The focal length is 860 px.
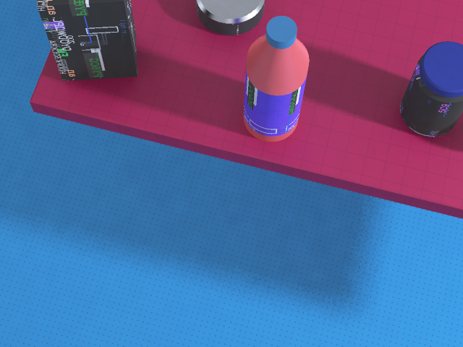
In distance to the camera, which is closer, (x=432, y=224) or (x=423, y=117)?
(x=423, y=117)

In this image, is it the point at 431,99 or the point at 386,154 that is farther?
the point at 386,154

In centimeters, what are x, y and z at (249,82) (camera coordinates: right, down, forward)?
(1.9, -9.6, 90.6)

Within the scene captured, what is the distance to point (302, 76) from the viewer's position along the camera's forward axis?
2.893 ft

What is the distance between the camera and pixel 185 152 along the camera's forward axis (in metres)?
1.710

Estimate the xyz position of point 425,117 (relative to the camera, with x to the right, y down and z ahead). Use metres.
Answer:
(0.218, -0.063, 0.960)

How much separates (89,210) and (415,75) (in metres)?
0.887

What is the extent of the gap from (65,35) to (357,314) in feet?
2.874

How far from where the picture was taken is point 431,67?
91.3 cm

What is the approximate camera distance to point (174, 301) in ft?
5.222

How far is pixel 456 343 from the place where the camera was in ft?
5.146

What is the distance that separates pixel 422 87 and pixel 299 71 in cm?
14.6

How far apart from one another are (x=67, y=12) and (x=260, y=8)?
251mm

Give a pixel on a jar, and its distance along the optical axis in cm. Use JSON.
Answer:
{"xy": [435, 91], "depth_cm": 91.3}

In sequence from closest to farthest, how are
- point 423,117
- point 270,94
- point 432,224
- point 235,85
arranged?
1. point 270,94
2. point 423,117
3. point 235,85
4. point 432,224

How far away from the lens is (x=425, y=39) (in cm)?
105.6

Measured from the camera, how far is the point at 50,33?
92.9cm

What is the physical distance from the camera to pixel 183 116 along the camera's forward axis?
1011mm
